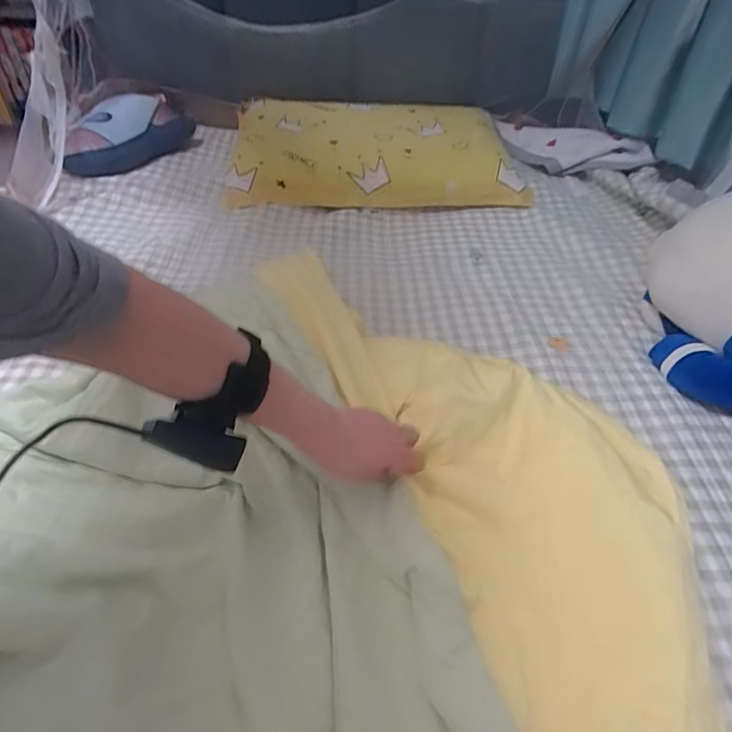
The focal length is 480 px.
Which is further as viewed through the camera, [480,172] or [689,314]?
[480,172]

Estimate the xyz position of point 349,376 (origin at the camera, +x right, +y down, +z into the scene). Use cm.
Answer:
(-2.0, 1.3, 57.4)

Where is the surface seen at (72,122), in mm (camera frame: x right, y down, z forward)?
(-569, -472, 930)

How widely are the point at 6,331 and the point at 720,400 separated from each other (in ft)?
2.416

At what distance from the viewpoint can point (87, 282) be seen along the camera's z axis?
10.12 inches

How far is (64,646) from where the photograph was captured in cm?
40.6

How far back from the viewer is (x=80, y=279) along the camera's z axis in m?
0.255

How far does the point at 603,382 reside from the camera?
2.125ft

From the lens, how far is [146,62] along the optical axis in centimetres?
127.3

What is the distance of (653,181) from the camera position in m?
0.943

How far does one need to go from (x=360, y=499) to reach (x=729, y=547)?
0.384 m

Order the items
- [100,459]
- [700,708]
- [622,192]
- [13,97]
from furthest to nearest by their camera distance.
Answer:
[13,97] → [622,192] → [100,459] → [700,708]

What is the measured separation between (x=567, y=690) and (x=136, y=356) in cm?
43.6

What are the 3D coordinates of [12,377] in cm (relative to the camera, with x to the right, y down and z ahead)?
(-45.6, 1.5, 61.9)

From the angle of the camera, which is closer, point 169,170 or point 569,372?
point 569,372

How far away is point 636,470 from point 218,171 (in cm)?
94.1

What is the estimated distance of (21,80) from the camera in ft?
3.582

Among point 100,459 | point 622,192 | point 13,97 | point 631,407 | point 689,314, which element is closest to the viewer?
point 100,459

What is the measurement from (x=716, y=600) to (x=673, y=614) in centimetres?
6.9

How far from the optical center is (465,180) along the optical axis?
0.986 meters

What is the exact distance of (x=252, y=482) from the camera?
0.504 metres

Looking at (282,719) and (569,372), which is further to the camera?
(569,372)

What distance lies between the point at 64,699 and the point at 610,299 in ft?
2.762
